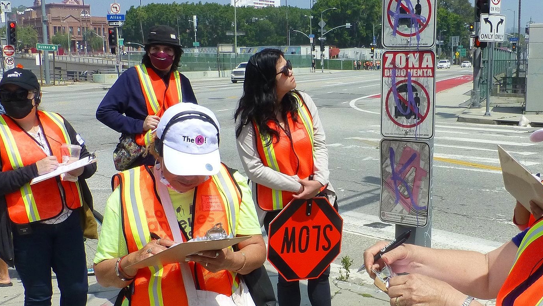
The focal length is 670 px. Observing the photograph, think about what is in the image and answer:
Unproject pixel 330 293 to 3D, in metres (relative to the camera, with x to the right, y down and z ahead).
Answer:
(0.42, 1.01, 4.77)

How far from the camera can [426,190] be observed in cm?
397

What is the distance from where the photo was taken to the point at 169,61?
490cm

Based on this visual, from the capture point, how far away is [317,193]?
172 inches

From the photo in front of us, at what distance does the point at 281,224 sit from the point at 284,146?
0.50 metres

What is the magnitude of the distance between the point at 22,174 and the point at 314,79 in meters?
48.5

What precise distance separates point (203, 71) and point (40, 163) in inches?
2187

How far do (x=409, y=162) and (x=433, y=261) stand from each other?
1657 mm

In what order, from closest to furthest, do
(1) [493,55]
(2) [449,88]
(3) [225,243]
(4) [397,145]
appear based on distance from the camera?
(3) [225,243] < (4) [397,145] < (1) [493,55] < (2) [449,88]

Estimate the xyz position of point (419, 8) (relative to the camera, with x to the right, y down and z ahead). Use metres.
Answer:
(0.88, -0.85, 3.95)

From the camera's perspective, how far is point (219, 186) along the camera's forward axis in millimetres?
2656

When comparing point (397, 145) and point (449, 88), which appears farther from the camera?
point (449, 88)

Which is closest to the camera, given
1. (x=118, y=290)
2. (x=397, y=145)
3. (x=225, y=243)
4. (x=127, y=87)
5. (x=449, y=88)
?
(x=225, y=243)

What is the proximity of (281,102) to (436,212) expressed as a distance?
475cm

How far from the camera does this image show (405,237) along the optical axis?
8.68 feet

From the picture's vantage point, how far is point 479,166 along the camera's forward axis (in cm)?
1185

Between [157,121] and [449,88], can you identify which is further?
[449,88]

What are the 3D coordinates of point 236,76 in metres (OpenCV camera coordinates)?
(-2.48, -5.48, 49.29)

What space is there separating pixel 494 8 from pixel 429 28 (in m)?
16.7

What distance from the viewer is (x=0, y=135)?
4202mm

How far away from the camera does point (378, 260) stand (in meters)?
2.41

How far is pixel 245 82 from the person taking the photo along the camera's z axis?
14.5 ft

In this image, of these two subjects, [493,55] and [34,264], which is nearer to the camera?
[34,264]
